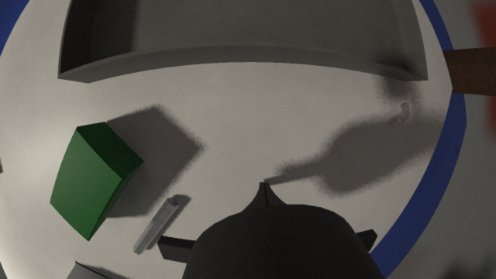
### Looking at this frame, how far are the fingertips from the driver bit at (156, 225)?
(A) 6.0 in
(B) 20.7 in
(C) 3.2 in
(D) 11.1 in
(C)

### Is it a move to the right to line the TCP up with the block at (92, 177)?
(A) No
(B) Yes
(A)

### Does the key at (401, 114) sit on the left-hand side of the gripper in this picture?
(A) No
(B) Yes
(A)

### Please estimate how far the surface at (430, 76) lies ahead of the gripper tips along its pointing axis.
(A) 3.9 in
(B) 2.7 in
(B)

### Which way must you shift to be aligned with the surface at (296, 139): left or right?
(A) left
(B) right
(B)

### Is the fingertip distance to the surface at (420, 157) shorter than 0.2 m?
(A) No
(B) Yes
(A)

